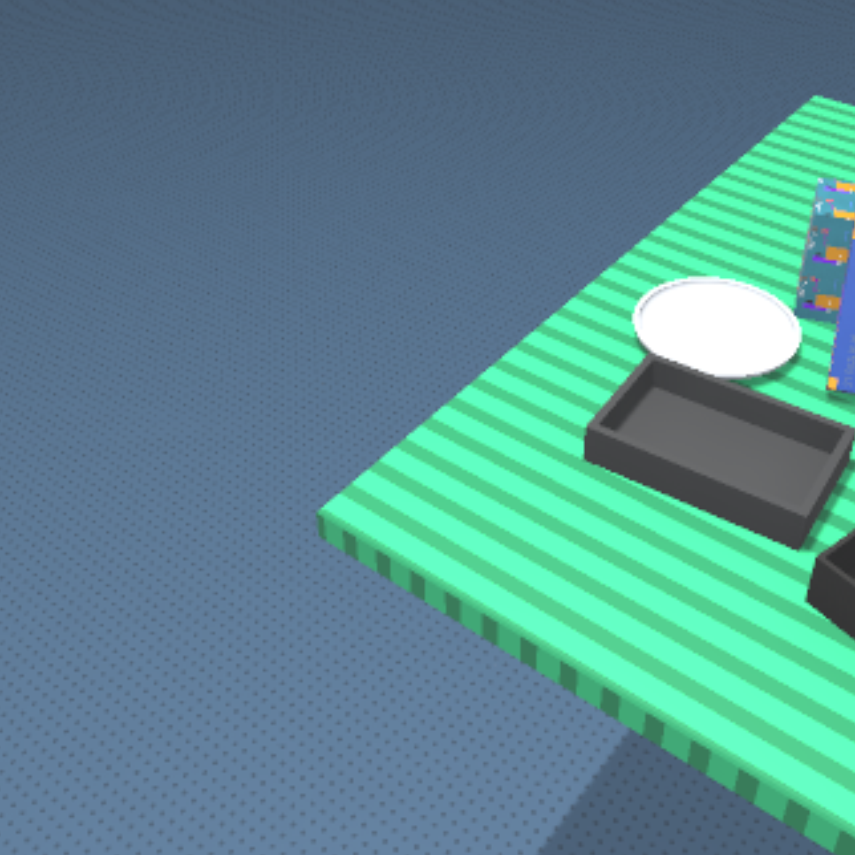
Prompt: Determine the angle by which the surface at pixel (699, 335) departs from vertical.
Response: approximately 90°

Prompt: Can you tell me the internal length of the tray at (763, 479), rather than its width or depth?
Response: approximately 16.4 cm

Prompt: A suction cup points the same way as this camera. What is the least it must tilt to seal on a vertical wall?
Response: approximately 42°

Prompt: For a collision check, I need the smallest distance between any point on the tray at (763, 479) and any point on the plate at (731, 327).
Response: approximately 1.9 cm

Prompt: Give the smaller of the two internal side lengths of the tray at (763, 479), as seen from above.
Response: approximately 9.7 cm

